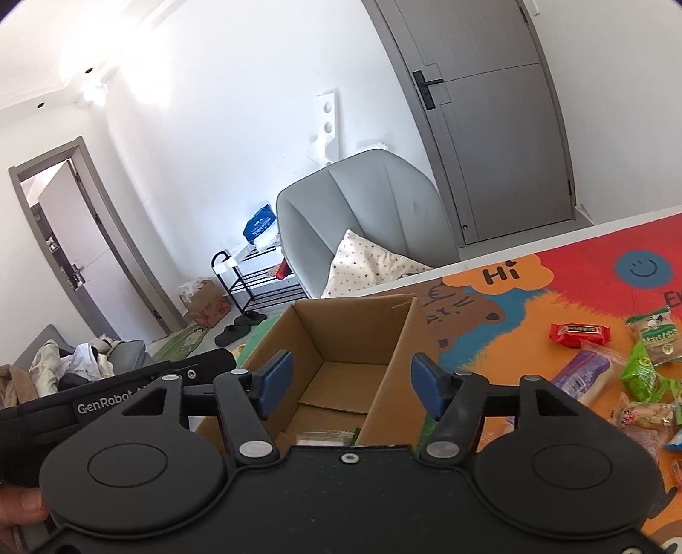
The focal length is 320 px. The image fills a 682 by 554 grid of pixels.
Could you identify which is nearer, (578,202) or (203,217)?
(578,202)

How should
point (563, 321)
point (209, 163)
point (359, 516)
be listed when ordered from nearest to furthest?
point (359, 516), point (563, 321), point (209, 163)

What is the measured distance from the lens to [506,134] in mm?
1461

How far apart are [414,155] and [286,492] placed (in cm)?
179.6

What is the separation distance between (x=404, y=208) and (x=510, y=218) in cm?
119.0

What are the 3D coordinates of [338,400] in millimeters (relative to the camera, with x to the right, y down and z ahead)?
(-13, 127, 323)

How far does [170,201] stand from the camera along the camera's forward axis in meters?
2.090

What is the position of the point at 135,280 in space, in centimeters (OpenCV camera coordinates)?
(-184.0, -1.0, 228.6)

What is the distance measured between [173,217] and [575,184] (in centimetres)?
278.4

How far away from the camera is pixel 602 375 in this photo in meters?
0.194

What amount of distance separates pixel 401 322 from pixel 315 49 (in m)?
1.724

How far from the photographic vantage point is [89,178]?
5.963 feet

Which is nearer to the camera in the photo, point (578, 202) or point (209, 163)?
point (578, 202)

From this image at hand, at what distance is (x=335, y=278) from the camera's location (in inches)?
31.33

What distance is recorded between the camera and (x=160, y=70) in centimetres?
152.6

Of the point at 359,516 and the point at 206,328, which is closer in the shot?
the point at 359,516

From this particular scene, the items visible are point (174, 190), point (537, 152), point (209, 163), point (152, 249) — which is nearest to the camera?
point (537, 152)

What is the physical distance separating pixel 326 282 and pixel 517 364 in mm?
584

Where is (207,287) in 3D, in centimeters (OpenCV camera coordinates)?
(-112.8, 4.8, 234.7)

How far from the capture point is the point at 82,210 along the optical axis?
1.964 metres

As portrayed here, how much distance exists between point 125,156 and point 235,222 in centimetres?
115.5

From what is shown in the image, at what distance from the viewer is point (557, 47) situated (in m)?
0.962

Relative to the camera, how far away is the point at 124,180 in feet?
6.663
